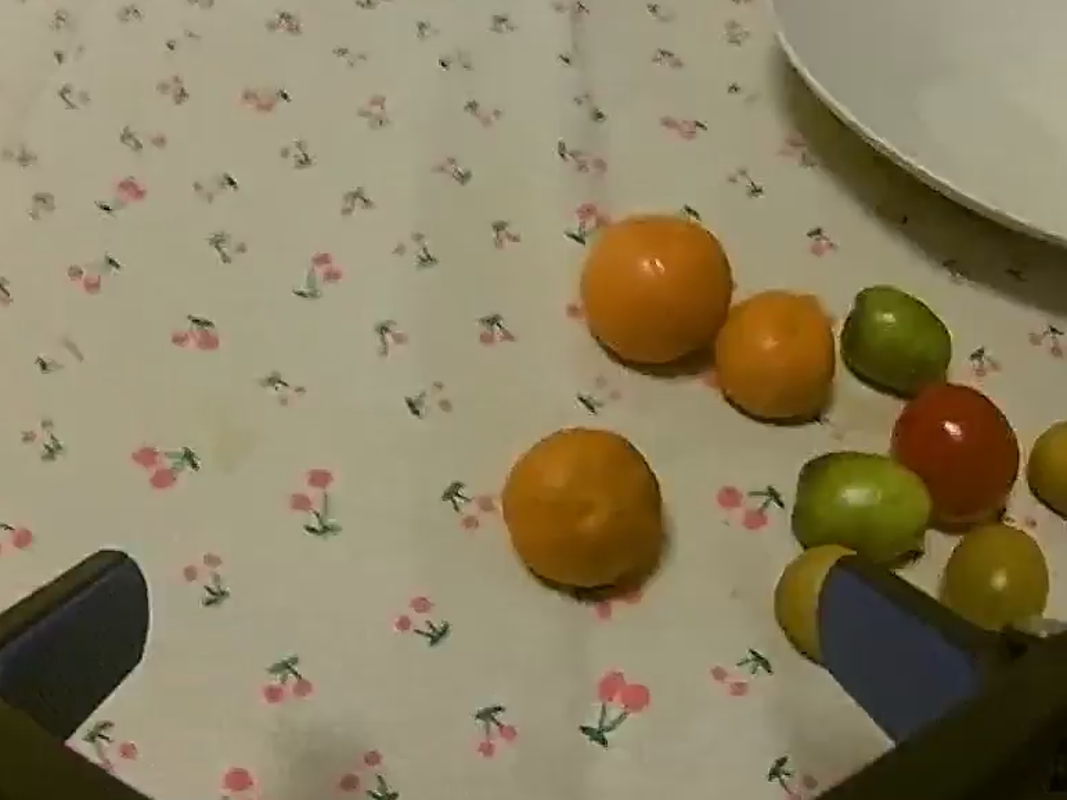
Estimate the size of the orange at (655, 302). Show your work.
Physical size ≈ 3.8 cm
Edge pixels: (655, 215), (655, 364)
Size in the image = 364 − 215 = 149 px
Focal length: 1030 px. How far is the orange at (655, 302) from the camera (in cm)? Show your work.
Distance from the camera = focal length × physical size / size in the image = 1030 × 3.8 / 149 = 26.3 cm
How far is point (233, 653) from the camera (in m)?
0.193
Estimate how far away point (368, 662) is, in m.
0.199
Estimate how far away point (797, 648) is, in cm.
22.6
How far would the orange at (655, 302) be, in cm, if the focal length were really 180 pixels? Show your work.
Distance from the camera = focal length × physical size / size in the image = 180 × 3.8 / 149 = 4.6 cm
